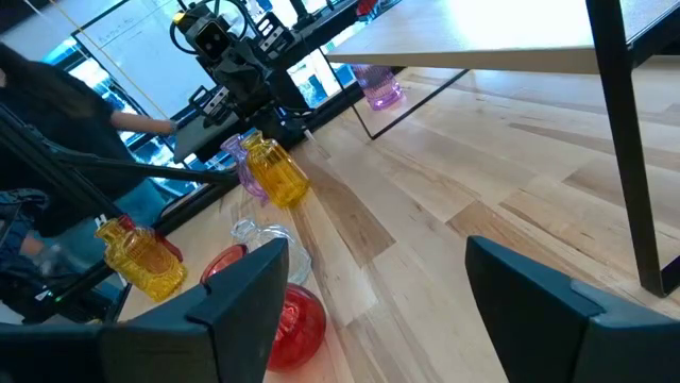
- If I slice the image with a vertical cut through the gripper, which piece, left or right, would not contain the red vase at x=301, y=330?
- right
- Dragging both straight at the camera, does the red vase at x=301, y=330 reach it before the yellow vase at x=279, y=176?
- yes
